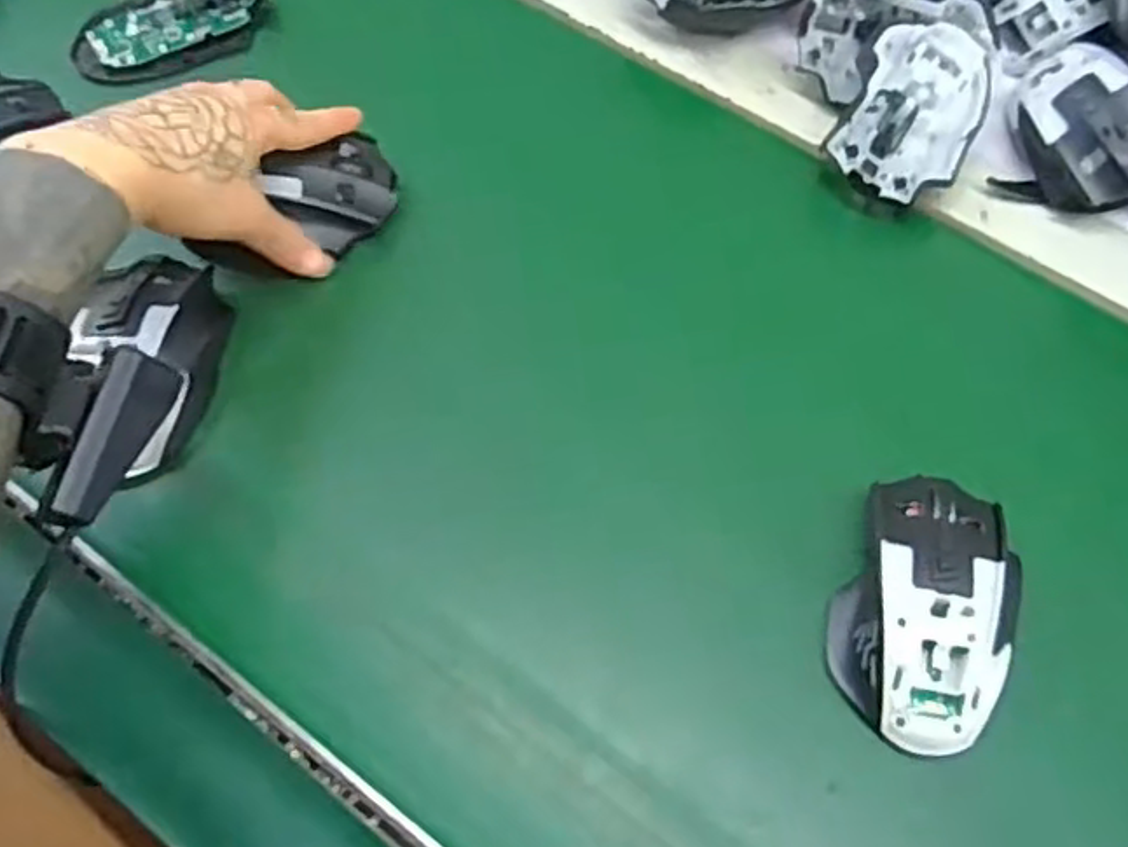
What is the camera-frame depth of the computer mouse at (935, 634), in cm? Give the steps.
Edges: (923, 475), (923, 758)
True span across the line of sight ~ 11.9 cm
Span in the image = 758 - 475 = 283 px
Focal length ~ 990 px
Distance from the camera = focal length * true span / span in the image = 990 * 11.9 / 283 = 41.6 cm
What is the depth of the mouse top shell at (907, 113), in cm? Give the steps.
Edges: (960, 26), (873, 196)
True span across the line of sight ~ 10.6 cm
Span in the image = sqrt((960 - 873)**2 + (196 - 26)**2) = 191 px
Distance from the camera = focal length * true span / span in the image = 990 * 10.6 / 191 = 54.9 cm
